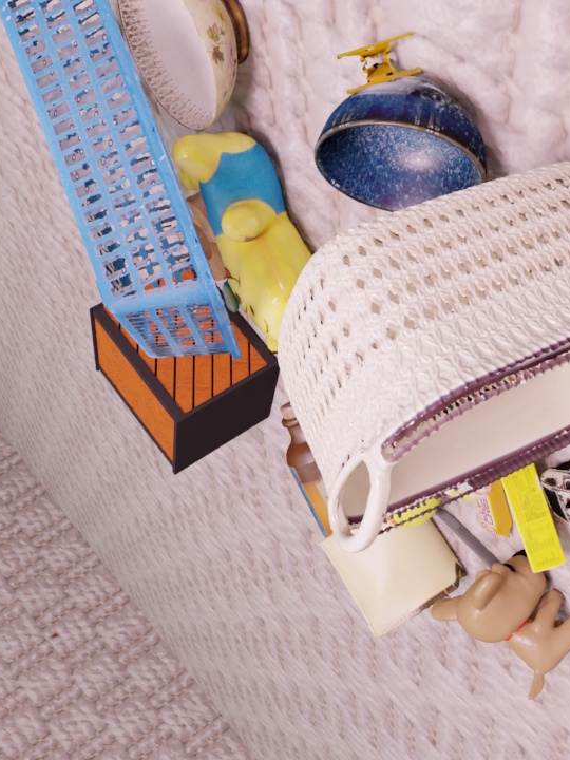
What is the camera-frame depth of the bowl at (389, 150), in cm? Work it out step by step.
Edge pixels: (315, 145), (485, 145)
True span across the line of sight ≈ 11.2 cm
Span in pixels = 485 − 315 = 170 px
Focal length ≈ 970 px
Distance = focal length × true span / span in pixels = 970 × 11.2 / 170 = 63.9 cm
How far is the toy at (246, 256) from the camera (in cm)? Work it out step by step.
Edge pixels: (182, 137), (276, 353)
True span across the line of sight ≈ 21.4 cm
Span in pixels = √((276 − 182)² + (353 − 137)²) = 236 px
Distance = focal length × true span / span in pixels = 970 × 21.4 / 236 = 88.0 cm
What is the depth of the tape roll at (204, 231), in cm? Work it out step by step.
Edge pixels: (192, 194), (220, 280)
True span across the line of sight ≈ 9.7 cm
Span in pixels = √((220 − 192)² + (280 − 194)²) = 90 px
Distance = focal length × true span / span in pixels = 970 × 9.7 / 90 = 104.5 cm
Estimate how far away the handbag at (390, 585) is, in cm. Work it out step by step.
Edge pixels: (327, 536), (386, 634)
True span across the line of sight ≈ 11.6 cm
Span in pixels = √((386 − 327)² + (634 − 536)²) = 114 px
Distance = focal length × true span / span in pixels = 970 × 11.6 / 114 = 98.7 cm
